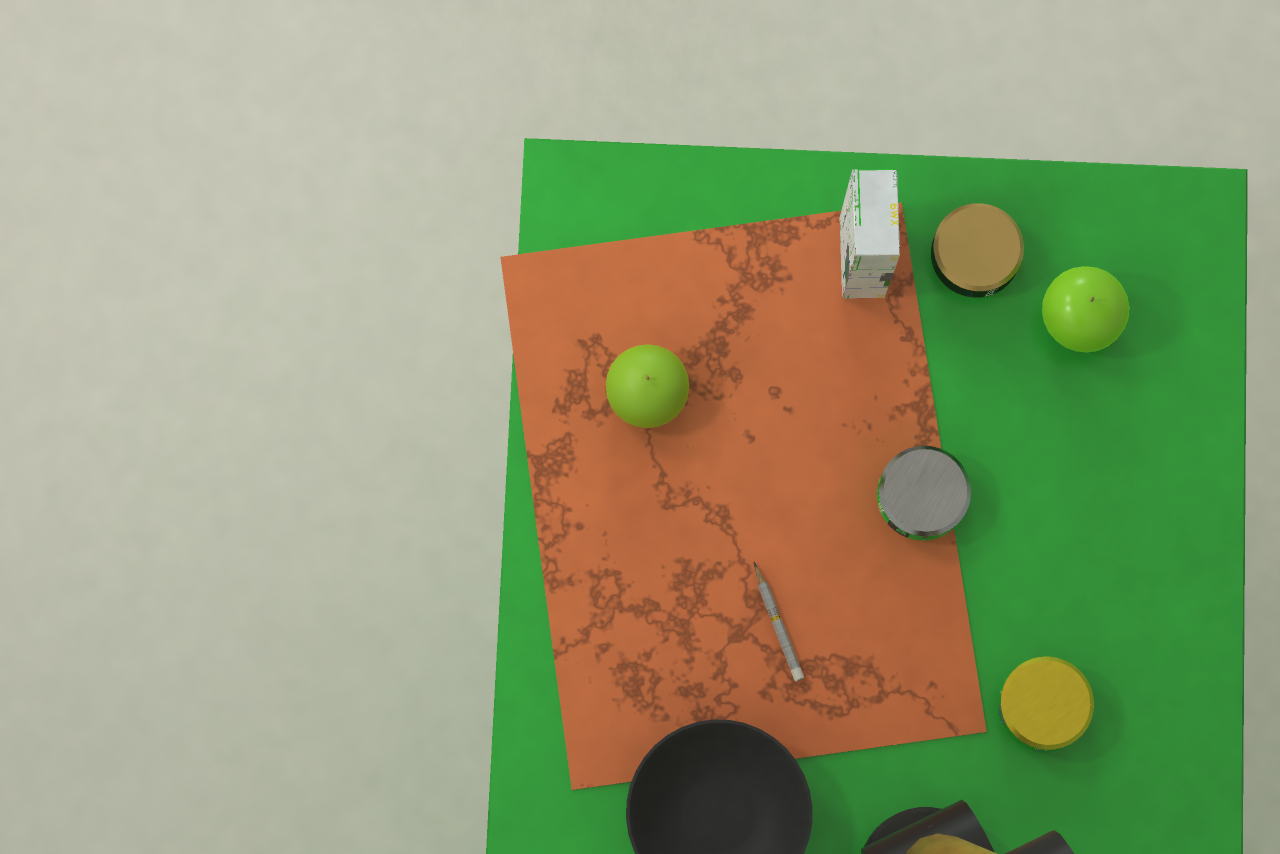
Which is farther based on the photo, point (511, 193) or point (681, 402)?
point (511, 193)

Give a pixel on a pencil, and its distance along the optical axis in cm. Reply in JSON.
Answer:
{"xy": [779, 626], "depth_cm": 267.7}

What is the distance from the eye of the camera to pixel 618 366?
2670mm

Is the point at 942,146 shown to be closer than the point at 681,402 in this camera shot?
No

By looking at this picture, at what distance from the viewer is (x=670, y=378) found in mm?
2660

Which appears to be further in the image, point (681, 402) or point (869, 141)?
point (869, 141)

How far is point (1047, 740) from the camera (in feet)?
8.641

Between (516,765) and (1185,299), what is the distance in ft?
2.520

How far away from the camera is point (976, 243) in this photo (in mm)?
2718

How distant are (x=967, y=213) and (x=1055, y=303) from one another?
12.3cm

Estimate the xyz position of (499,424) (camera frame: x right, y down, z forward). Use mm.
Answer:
(-171, -3, 3528)

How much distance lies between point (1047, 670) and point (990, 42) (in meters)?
1.199

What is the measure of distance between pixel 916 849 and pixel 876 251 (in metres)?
0.527

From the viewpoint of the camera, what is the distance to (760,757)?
2645mm

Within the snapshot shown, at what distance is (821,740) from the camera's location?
8.750ft

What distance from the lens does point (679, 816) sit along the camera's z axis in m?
2.651

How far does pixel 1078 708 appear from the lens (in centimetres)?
263.9

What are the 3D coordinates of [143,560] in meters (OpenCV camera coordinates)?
(-0.599, 0.161, 3.499)
